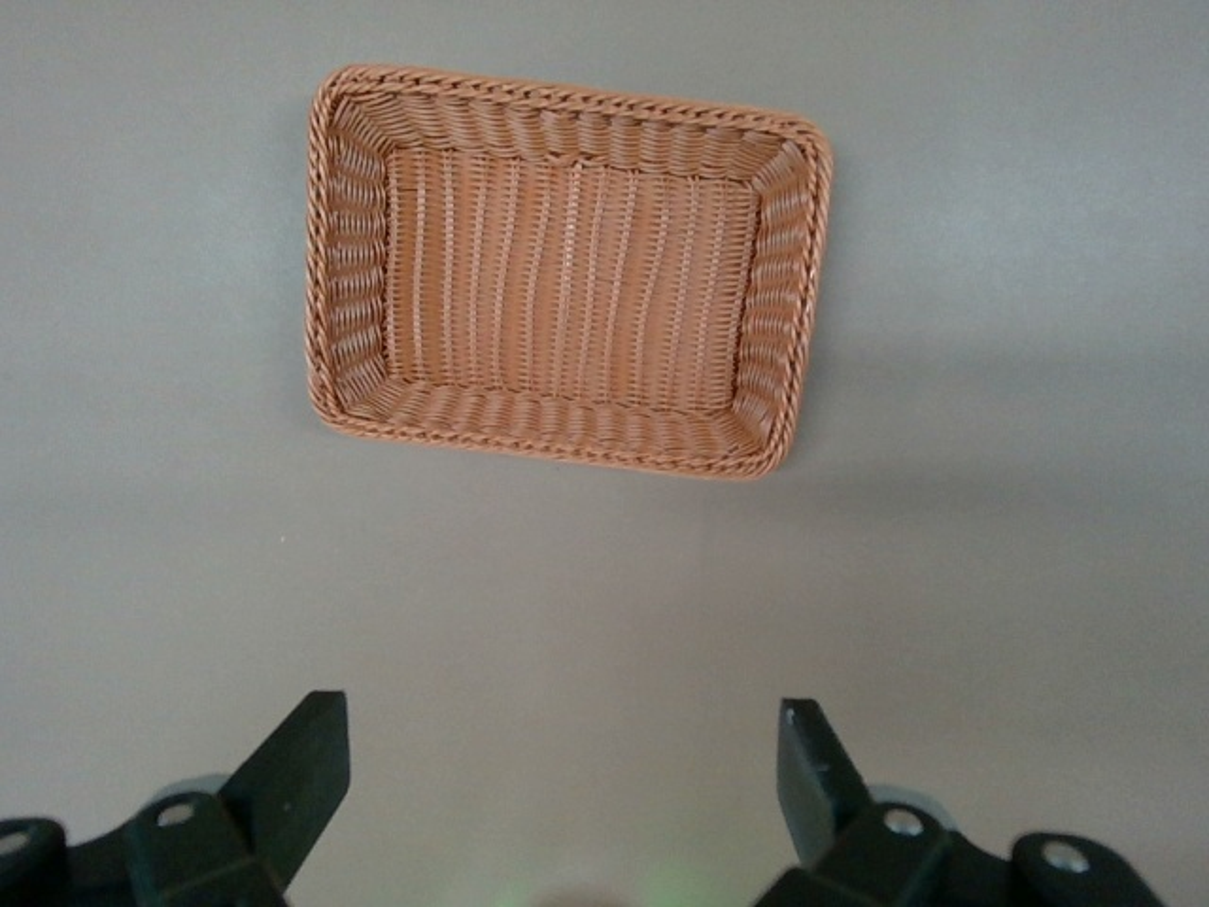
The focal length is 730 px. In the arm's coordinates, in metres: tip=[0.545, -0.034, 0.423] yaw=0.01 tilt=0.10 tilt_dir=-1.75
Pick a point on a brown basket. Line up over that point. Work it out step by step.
Brown basket: pixel (560, 273)
Spot straight below the gripper: (605, 451)
Error right in the image ~ -0.034 m
Error up in the image ~ 0.128 m
Image right, in the arm's axes = (cos(yaw), sin(yaw)) = (cos(0.01), sin(0.01)) = (1.000, 0.010)
Image up, in the arm's axes = (-sin(yaw), cos(yaw)) = (-0.010, 1.000)
Move = error right * image right + error up * image up = -0.034 * (1.000, 0.010) + 0.128 * (-0.010, 1.000) = (-0.035, 0.128) m
Goal = tip + move = (0.545, -0.034) + (-0.035, 0.128) = (0.510, 0.094) m
Distance to move = sqrt((-0.035)**2 + 0.128**2) = 0.133 m
Lined up before the move (within 0.02 m)? 0.133 >= 0.02, so no
